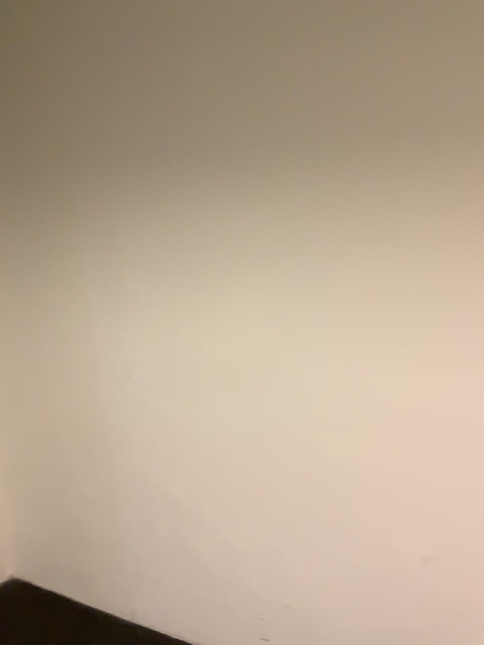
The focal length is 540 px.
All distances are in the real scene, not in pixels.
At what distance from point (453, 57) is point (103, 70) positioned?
2.61 ft

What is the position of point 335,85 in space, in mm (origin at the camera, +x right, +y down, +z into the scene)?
(190, -462, 1083)

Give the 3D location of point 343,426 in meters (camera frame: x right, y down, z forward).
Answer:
(0.25, 0.27, 1.30)

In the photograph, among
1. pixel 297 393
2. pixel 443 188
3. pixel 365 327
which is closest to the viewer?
pixel 443 188

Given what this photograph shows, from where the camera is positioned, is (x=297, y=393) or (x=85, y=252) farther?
(x=85, y=252)

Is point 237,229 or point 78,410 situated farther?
point 78,410

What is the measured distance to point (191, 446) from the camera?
1518 millimetres

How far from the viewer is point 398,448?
1.25 metres

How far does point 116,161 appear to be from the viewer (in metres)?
1.36

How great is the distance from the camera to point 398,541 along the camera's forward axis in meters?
1.32

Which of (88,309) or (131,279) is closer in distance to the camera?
(131,279)

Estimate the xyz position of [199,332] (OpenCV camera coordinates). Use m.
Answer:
(-0.11, 0.04, 1.40)

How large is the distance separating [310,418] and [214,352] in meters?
0.29

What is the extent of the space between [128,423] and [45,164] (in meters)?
0.77

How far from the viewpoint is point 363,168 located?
111 centimetres

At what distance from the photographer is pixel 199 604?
5.49 ft

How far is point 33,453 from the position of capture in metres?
1.85

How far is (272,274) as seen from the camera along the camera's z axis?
126cm

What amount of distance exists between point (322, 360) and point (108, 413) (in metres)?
0.72

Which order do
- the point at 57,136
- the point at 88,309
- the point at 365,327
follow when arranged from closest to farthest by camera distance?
the point at 365,327
the point at 57,136
the point at 88,309

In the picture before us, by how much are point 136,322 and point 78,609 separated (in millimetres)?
1158

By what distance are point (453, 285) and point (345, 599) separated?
90 centimetres

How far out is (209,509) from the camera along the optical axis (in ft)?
5.10
